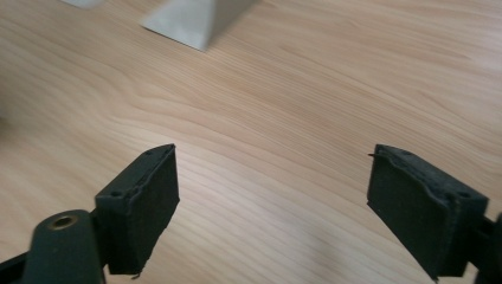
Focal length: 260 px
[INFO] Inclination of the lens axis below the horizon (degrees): 59
